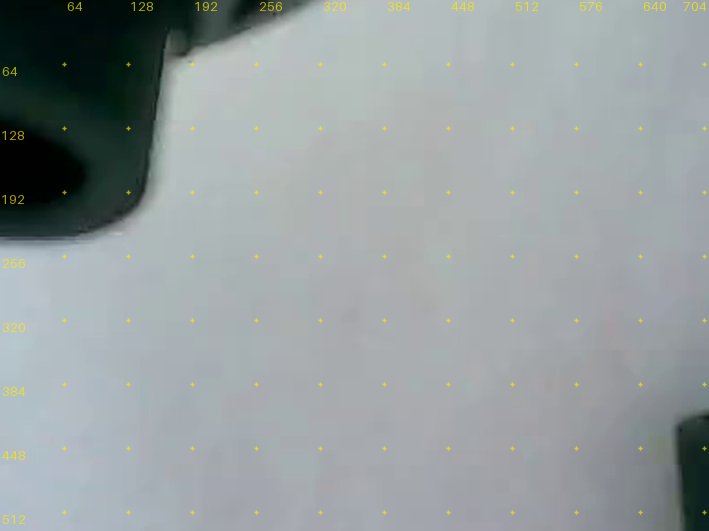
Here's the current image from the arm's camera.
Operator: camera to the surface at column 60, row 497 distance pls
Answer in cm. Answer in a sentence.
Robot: The depth of the surface at column 60, row 497 is 19.2 cm.
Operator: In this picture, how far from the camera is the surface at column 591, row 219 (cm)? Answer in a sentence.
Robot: The camera sees the surface at column 591, row 219 at a depth of 21.6 cm.
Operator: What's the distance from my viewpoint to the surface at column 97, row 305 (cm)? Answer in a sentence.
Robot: Relative to the camera, the surface at column 97, row 305 sits at a depth of 20.0 cm.
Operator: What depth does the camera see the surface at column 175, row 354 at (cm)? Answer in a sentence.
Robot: The surface at column 175, row 354 lies at roughly 20.0 cm from the camera.
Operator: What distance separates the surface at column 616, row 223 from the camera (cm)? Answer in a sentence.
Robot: The z-distance from the camera to the surface at column 616, row 223 is 21.7 cm.
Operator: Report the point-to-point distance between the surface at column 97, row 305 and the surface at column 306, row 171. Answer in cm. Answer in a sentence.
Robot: The vector from the surface at column 97, row 305 to the surface at column 306, row 171 has a length of 6.1 cm.
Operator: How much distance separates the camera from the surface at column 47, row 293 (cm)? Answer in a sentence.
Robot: Along the camera's viewing axis, the surface at column 47, row 293 is 19.9 cm out.
